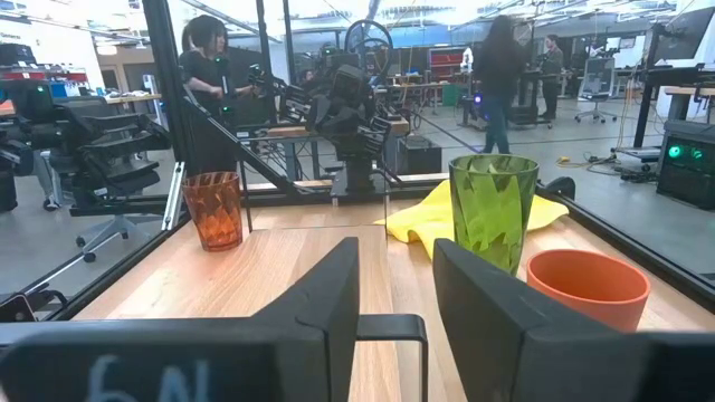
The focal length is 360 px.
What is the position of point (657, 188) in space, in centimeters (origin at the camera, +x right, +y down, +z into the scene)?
(221.6, -8.3, 264.3)

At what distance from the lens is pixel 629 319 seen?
0.783ft

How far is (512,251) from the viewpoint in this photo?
1.323ft

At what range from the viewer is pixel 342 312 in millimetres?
76

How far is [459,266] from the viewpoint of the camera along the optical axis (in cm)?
8.3

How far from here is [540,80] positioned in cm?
434.8

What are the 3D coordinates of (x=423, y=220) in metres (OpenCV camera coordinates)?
(0.113, 0.036, 0.617)

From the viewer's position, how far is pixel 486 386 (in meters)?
0.070

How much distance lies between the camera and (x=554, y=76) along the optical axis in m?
4.297

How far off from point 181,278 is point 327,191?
35.1cm

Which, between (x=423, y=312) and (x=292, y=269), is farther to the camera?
(x=292, y=269)

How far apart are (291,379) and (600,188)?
3322mm

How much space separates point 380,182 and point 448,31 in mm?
4232

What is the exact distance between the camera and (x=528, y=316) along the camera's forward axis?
0.200 ft

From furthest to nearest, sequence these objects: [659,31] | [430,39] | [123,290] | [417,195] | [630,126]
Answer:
[430,39], [630,126], [659,31], [417,195], [123,290]

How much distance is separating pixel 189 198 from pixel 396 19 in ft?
14.301

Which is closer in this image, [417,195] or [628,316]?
[628,316]
